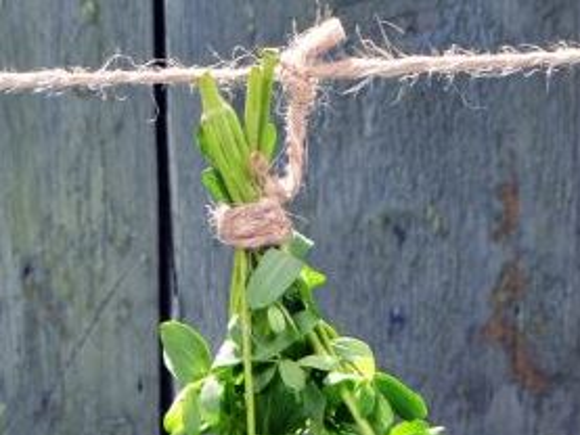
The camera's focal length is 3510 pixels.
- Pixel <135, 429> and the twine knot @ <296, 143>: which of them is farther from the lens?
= pixel <135, 429>
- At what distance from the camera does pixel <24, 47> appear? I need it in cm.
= 103.9
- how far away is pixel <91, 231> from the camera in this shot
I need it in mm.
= 1047
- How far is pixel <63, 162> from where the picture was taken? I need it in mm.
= 1045
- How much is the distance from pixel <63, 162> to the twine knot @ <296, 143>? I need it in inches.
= 7.7
